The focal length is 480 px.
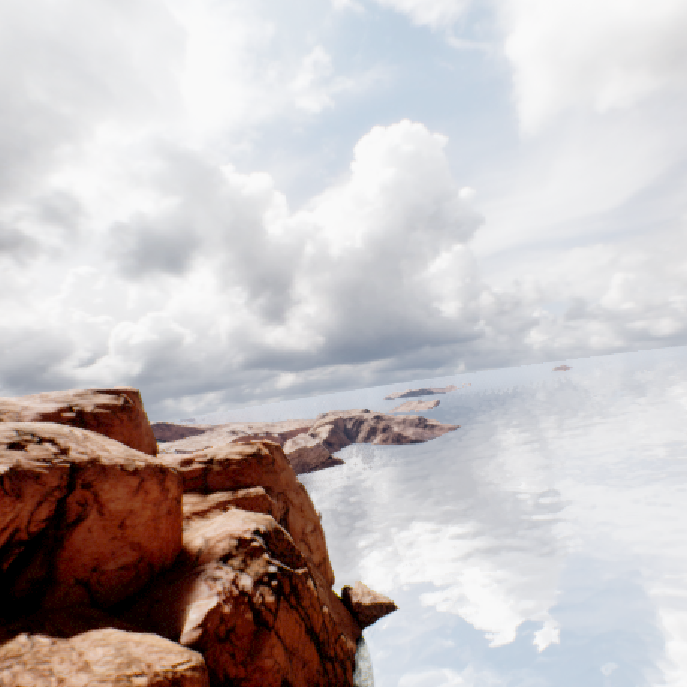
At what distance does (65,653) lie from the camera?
72.6 feet

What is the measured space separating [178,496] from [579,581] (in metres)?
43.3

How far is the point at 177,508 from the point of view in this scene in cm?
3677

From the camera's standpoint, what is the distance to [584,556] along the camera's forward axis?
55769mm

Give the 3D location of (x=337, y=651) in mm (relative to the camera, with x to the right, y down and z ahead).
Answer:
(-432, 25127, 37442)

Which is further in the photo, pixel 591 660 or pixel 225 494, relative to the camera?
pixel 225 494

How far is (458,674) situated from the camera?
38.7m

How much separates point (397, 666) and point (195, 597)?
22.2 meters

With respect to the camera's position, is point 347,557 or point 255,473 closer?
point 255,473

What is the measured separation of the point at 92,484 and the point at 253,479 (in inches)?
951

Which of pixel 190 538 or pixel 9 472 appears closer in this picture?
pixel 9 472

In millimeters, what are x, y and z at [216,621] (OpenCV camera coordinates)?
(-7574, 16864, 28178)

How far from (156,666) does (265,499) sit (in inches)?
1137

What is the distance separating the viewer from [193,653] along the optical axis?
24.8 m

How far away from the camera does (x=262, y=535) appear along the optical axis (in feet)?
122

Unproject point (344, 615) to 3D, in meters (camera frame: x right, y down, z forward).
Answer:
(0.22, 28.25, 47.74)

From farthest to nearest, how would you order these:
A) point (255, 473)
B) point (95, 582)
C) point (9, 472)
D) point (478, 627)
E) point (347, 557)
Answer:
point (347, 557), point (255, 473), point (478, 627), point (95, 582), point (9, 472)

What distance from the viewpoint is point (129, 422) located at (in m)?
42.1

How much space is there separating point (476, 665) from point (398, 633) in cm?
906

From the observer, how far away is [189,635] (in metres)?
27.0

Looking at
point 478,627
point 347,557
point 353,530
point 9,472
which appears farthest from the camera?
point 353,530

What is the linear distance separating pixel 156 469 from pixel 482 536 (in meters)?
49.5

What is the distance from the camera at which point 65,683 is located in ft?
66.8
